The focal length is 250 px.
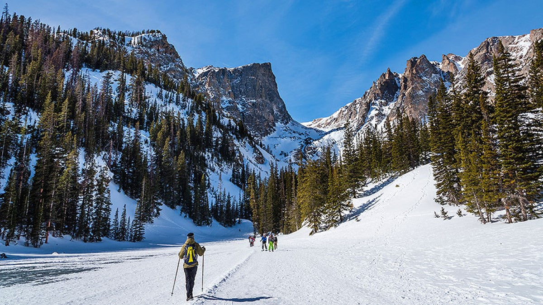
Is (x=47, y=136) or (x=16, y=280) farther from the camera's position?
(x=47, y=136)

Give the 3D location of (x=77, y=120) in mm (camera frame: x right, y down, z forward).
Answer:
(-57756, -9615, 73562)

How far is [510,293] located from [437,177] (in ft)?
106

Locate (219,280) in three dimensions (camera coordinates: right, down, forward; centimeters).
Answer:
(-233, 569, 1102)

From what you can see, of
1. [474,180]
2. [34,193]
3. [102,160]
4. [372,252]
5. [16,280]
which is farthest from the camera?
[102,160]

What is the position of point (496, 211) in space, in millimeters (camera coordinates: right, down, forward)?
(23825, 6262, 26250)

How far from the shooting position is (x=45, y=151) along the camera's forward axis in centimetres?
4119

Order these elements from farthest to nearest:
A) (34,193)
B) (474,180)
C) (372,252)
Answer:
(34,193) > (474,180) > (372,252)

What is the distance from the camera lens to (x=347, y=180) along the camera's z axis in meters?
55.0

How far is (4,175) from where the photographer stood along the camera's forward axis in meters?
44.2

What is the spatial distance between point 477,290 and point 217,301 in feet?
27.4

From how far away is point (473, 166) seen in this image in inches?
969

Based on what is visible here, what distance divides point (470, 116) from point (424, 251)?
74.5ft

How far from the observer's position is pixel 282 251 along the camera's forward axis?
26.5 m

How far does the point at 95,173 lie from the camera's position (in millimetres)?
56375

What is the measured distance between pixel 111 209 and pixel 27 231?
19.1 metres

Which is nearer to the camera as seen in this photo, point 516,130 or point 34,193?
point 516,130

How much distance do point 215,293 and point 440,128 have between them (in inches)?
1606

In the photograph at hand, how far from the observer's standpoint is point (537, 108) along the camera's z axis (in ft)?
87.6

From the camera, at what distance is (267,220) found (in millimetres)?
71438

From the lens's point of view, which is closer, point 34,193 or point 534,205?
point 534,205

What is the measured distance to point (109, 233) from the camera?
1999 inches

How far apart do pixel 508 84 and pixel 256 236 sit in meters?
65.2
